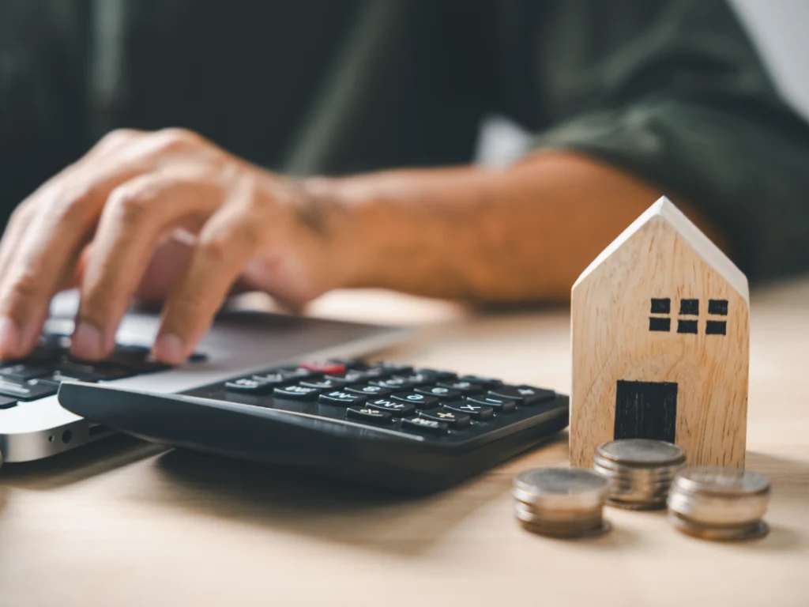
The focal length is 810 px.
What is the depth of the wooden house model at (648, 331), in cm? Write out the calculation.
Opposite edges: (662, 197), (662, 440)
Actual span ~ 9.2 cm
Span in pixels = 440 - 197 = 243 px
Distance from the camera = focal length * actual span / span in pixels = 810 * 9.2 / 243 = 30.7 cm
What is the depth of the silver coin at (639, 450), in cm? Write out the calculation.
Opposite edges: (595, 452), (684, 452)
Actual span ~ 3.1 cm
Span in pixels = 684 - 595 = 89 px
Distance from the camera = focal length * actual span / span in pixels = 810 * 3.1 / 89 = 28.2 cm
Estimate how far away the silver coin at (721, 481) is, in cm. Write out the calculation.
Opposite edges: (674, 478), (770, 486)
Actual span ~ 3.0 cm
Span in pixels = sqrt((770 - 674)**2 + (486 - 478)**2) = 96 px
Distance from the camera = focal length * actual span / span in pixels = 810 * 3.0 / 96 = 25.3 cm
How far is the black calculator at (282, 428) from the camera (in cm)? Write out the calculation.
Opposite edges: (60, 383), (539, 444)
Actual span ~ 17.6 cm
Span in pixels = sqrt((539 - 60)**2 + (444 - 383)**2) = 483 px
Distance from the camera = focal length * actual span / span in pixels = 810 * 17.6 / 483 = 29.5 cm
